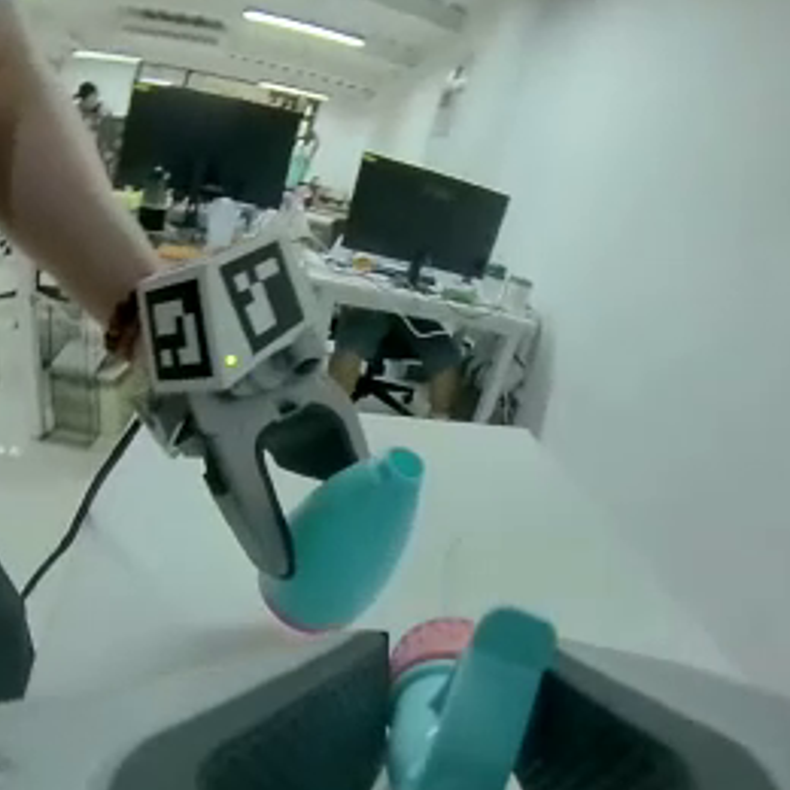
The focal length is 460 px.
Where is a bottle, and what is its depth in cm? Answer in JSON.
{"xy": [341, 530], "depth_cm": 25.4}
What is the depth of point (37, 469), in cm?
135.6
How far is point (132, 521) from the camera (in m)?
0.357
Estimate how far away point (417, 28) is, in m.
3.728
